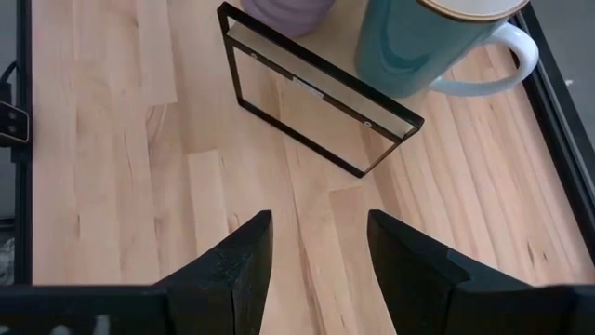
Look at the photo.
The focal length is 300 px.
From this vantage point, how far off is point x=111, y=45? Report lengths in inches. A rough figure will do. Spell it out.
Seventeen inches.
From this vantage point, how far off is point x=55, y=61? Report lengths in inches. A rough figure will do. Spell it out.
Seventeen inches.
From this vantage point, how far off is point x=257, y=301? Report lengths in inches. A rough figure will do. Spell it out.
Three inches.
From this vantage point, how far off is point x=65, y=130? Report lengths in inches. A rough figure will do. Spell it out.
Sixteen inches.
